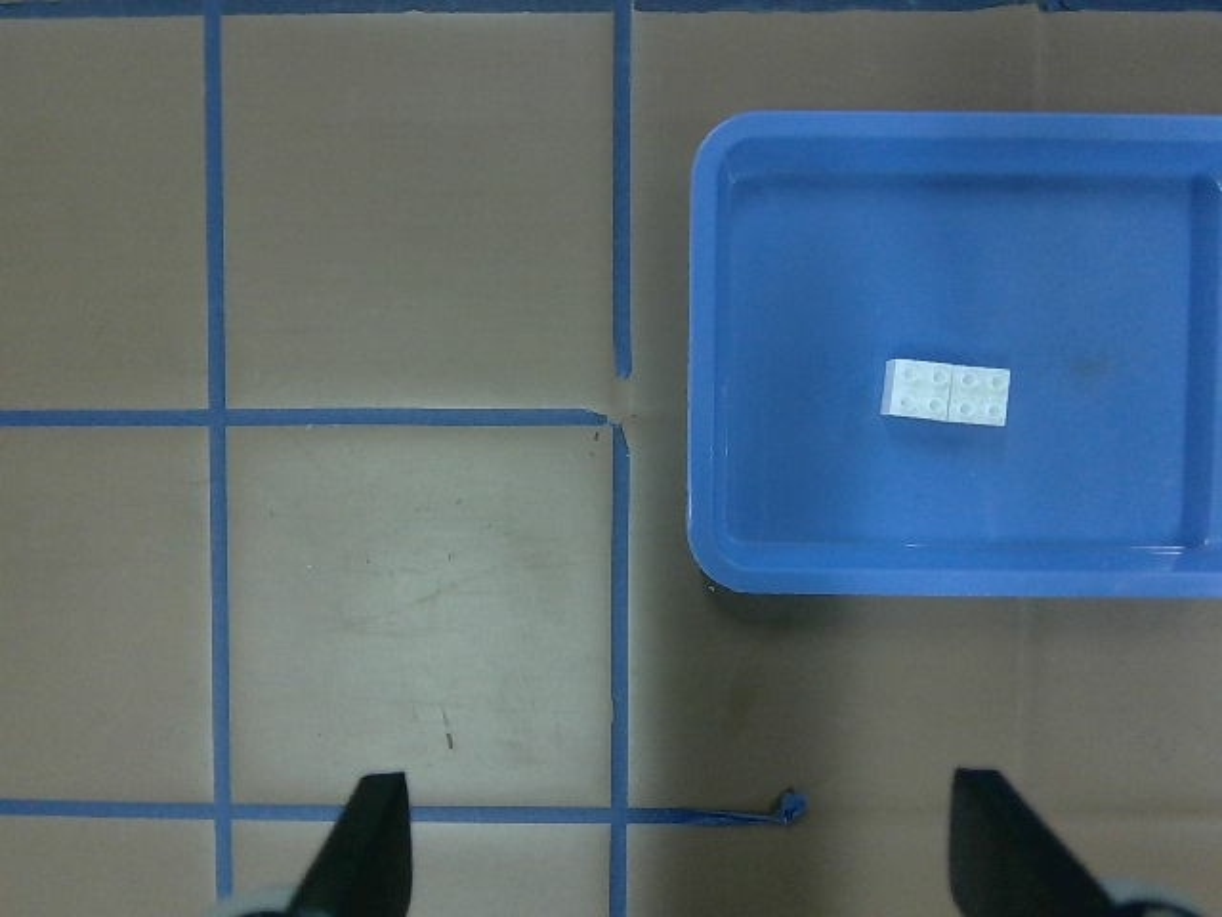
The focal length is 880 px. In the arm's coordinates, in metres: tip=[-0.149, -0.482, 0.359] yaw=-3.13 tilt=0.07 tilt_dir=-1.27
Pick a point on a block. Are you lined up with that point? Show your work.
Block: at (913, 386)
Where the gripper would land: (649, 533)
Offset right in the picture: about 0.150 m
Offset up in the picture: about 0.085 m
Picture right, in the arm's axes = (cos(yaw), sin(yaw)) = (cos(-3.13), sin(-3.13)) = (-1.000, -0.012)
Picture up, in the arm's axes = (-sin(yaw), cos(yaw)) = (0.012, -1.000)
Move = offset right * picture right + offset up * picture up = 0.150 * (-1.000, -0.012) + 0.085 * (0.012, -1.000) = (-0.149, -0.087) m
New position = tip + move = (-0.149, -0.482) + (-0.149, -0.087) = (-0.298, -0.569) m
Distance to move = sqrt((-0.149)^2 + (-0.087)^2) = 0.173 m
Lined up (within 0.02 m)? 0.173 >= 0.02, so no
